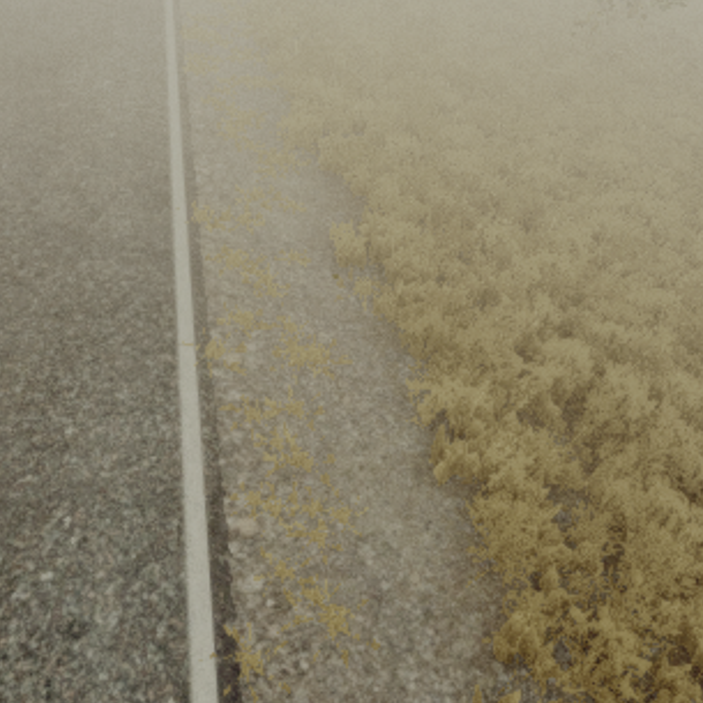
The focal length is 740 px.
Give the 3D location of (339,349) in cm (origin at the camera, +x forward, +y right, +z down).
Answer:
(835, -11, -9)

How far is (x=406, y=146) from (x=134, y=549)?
24.7 ft

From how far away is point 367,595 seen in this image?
248 inches

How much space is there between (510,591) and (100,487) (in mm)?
3418

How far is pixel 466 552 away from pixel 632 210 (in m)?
7.20

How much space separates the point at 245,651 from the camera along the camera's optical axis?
5.83 meters

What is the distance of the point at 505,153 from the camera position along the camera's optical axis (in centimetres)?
1197

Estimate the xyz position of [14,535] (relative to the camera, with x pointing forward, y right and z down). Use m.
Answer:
(6.01, -2.49, 1.31)

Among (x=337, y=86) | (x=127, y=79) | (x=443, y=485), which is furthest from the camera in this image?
(x=337, y=86)

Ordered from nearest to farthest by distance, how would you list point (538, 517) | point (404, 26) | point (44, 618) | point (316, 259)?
point (44, 618) → point (538, 517) → point (316, 259) → point (404, 26)

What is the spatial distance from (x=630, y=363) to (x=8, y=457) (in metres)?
6.32

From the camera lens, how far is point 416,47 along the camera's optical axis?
15372mm

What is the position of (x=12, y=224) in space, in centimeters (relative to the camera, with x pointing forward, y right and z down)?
(876, -395, -155)

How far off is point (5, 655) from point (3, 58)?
10143 millimetres

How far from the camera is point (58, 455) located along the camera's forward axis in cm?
658

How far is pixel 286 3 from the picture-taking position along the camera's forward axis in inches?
642

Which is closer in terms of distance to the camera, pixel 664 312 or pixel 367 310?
pixel 367 310

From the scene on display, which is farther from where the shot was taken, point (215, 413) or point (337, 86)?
point (337, 86)

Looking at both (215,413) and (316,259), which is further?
(316,259)

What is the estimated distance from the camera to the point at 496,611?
6.34 m

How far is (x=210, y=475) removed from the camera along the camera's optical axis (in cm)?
678

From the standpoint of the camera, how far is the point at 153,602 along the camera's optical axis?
19.2 ft

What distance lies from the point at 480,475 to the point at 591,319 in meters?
2.83
